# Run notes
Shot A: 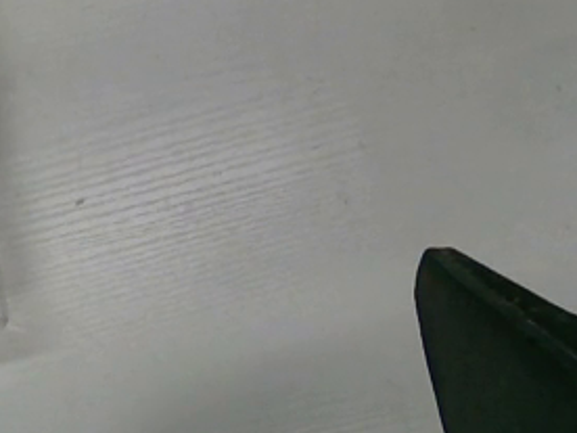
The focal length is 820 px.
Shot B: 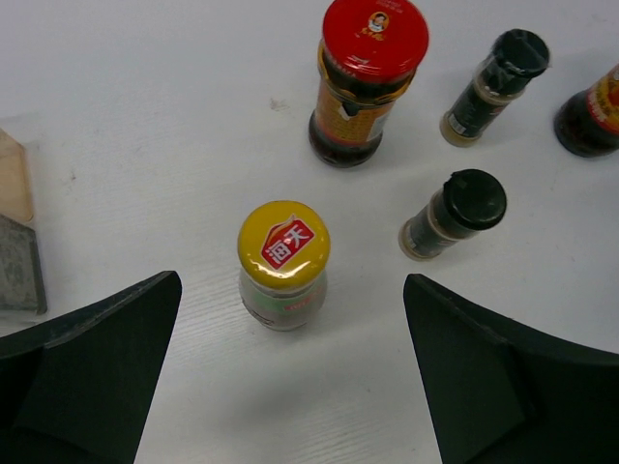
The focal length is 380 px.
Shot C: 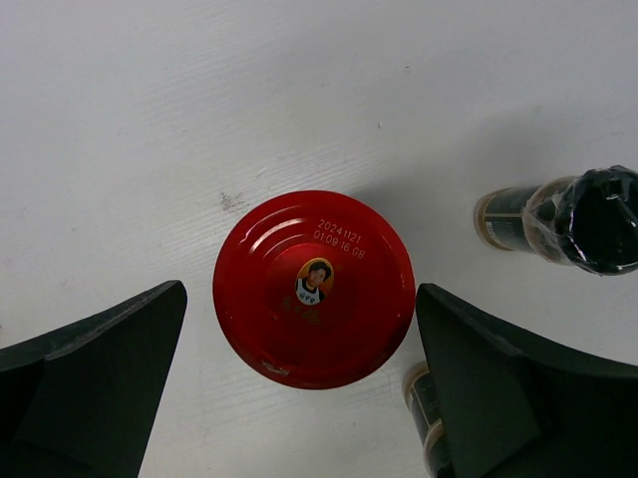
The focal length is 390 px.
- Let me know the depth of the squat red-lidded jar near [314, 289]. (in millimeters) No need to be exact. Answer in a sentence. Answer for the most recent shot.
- The estimated depth of the squat red-lidded jar near [314, 289] from the camera is 122 millimetres.
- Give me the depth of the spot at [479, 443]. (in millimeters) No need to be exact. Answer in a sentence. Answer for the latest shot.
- The range from the camera to the spot at [479, 443] is 93 millimetres.
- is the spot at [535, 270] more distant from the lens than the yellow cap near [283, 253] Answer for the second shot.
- Yes.
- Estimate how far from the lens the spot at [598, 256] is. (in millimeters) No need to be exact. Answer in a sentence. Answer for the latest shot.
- The spot at [598, 256] has a depth from the camera of 143 millimetres.
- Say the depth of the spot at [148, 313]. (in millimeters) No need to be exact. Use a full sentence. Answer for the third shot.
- The camera's distance to the spot at [148, 313] comes out to 118 millimetres.
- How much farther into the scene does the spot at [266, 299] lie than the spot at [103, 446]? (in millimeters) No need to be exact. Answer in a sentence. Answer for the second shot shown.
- The spot at [266, 299] is more remote from the camera than the spot at [103, 446] by 59 millimetres.
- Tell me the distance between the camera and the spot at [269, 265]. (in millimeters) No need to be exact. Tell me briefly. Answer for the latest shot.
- The depth of the spot at [269, 265] is 122 millimetres.
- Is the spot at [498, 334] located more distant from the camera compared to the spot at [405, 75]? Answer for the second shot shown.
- No.
